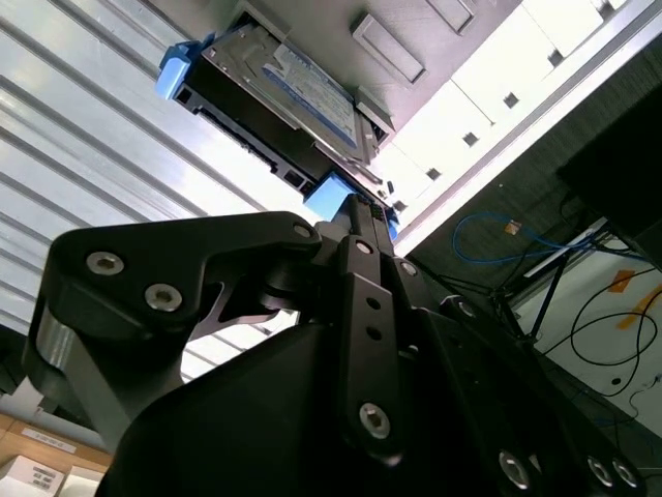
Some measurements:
range to the spot at pixel (203, 122)	31.9 centimetres
the disk located at (295, 98) behind the spot at pixel (72, 388) (depth)	11.1 centimetres
z offset the spot at pixel (102, 140) from the spot at pixel (233, 374)	25.8 centimetres
